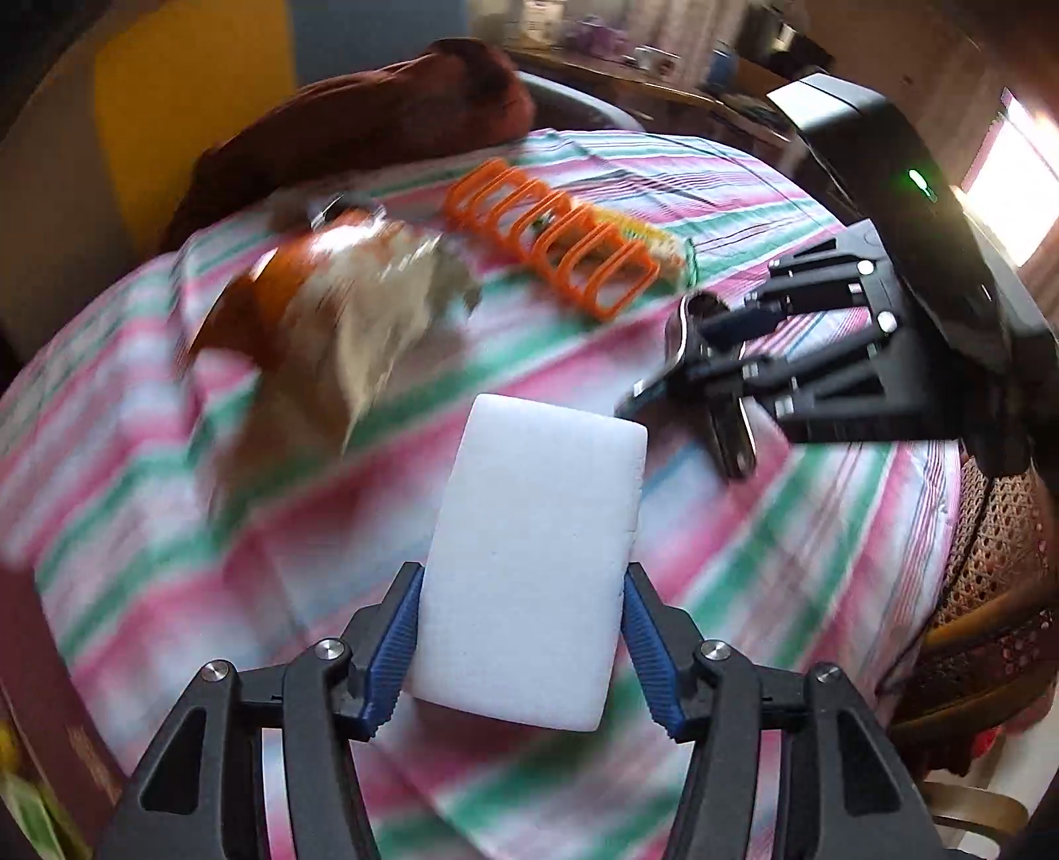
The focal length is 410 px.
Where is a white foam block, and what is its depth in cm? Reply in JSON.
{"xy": [537, 563], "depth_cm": 11.1}
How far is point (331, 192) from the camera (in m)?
0.22
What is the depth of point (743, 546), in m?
0.15
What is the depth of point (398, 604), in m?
0.09
